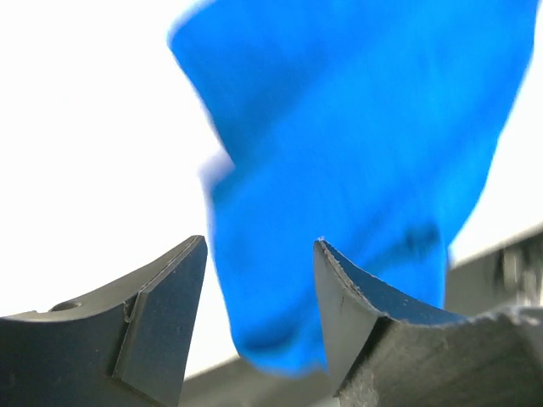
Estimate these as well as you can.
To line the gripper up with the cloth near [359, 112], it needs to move 7 cm right.
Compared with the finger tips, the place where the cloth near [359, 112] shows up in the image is higher.
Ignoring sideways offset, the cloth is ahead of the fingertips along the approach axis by 13 cm.
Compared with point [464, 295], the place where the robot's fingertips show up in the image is higher.
